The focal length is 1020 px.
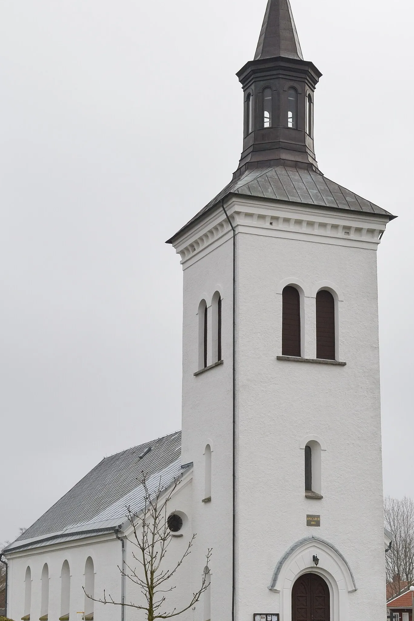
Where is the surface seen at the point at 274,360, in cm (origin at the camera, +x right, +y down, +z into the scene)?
(190, 142, 2881)

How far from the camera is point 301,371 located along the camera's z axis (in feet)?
95.1

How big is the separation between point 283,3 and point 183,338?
11634 millimetres

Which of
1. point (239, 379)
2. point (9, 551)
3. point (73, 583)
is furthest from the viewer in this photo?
point (9, 551)

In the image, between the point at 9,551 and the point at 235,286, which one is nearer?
the point at 235,286

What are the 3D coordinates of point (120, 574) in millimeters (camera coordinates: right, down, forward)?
(-2599, 7941, 30690)

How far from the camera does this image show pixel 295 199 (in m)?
29.7

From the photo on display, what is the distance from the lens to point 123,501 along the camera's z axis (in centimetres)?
3527

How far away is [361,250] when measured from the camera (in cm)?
3066

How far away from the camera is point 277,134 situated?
3221 cm

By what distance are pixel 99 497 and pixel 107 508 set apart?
3.85 metres

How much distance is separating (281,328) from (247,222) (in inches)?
125

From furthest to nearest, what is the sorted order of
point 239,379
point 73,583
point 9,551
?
point 9,551 → point 73,583 → point 239,379

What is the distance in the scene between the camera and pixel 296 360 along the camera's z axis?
28.9 meters

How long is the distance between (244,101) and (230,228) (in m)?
5.47

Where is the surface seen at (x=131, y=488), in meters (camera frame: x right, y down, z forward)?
(-2.70, 6.34, 36.46)

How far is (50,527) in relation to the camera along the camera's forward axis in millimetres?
43908

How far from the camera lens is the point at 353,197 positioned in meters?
30.9

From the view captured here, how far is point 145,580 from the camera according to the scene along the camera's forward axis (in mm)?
29324

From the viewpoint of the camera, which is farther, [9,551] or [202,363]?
[9,551]

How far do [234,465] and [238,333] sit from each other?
3.65 meters

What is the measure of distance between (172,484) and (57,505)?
18535 millimetres

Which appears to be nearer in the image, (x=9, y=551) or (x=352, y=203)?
(x=352, y=203)
